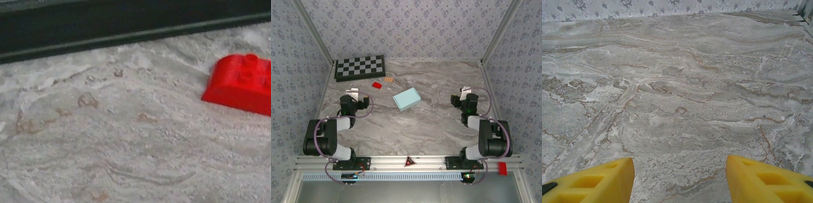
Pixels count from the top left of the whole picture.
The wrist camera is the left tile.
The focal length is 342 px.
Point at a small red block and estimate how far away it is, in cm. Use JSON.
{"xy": [256, 87], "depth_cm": 20.9}
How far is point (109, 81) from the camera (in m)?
0.246
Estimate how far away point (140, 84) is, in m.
0.243
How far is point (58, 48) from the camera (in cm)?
26.4
